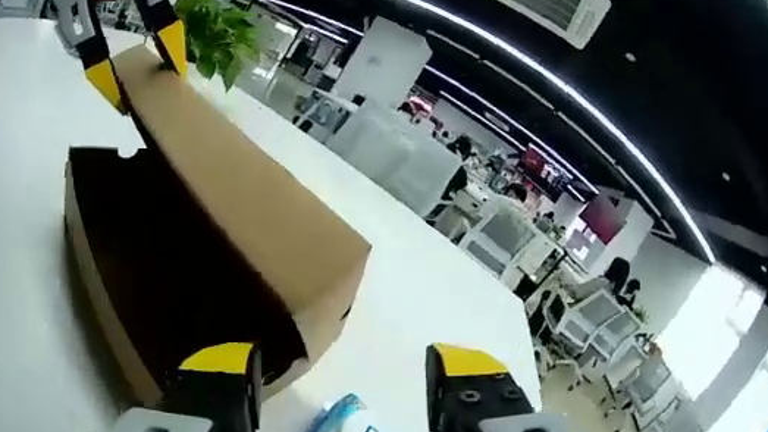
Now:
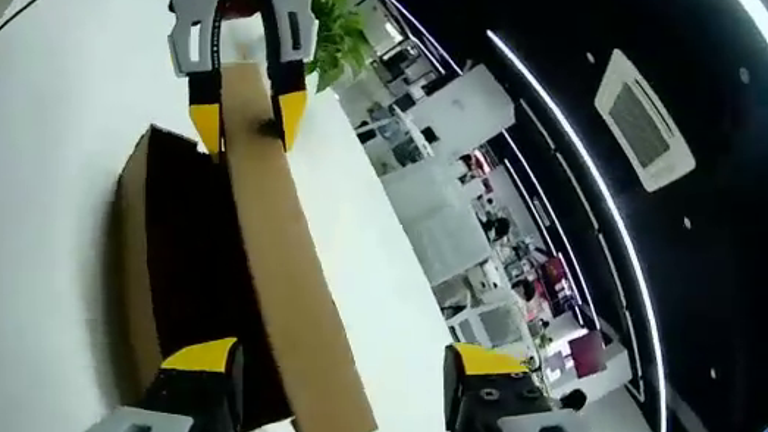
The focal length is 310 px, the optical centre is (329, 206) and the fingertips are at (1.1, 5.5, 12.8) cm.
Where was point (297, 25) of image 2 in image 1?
out of view
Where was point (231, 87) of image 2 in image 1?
[121, 58]
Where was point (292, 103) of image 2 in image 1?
[172, 36]
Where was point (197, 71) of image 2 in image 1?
[83, 40]
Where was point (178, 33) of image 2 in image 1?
[62, 20]
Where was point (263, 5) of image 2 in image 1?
out of view
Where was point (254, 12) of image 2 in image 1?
out of view
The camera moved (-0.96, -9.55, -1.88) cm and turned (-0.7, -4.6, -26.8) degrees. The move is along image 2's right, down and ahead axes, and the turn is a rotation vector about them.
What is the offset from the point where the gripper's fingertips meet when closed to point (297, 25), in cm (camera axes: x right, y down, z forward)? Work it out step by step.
Match in image 1: out of view, so can't triangulate
Estimated depth ≈ 18.7 cm
Right of the camera ≈ -2.2 cm
Down from the camera ≈ -12.5 cm
From the fingertips = (right, down, depth) − fingertips = (-2.2, -12.5, 18.7) − (1.1, 5.5, 12.8) = (-3.3, -18.0, 5.9) cm
Would closing now pinch that exact spot? no
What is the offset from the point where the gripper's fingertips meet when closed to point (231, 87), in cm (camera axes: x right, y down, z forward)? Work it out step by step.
Match in image 1: (121, 58)
Lens distortion: too large to triangulate
Estimated depth ≈ 22.3 cm
Right of the camera ≈ -7.8 cm
Down from the camera ≈ -9.4 cm
From the fingertips = (right, down, depth) − fingertips = (-7.8, -9.4, 22.3) − (1.1, 5.5, 12.8) = (-8.9, -14.9, 9.5) cm
Would closing now pinch that exact spot? no
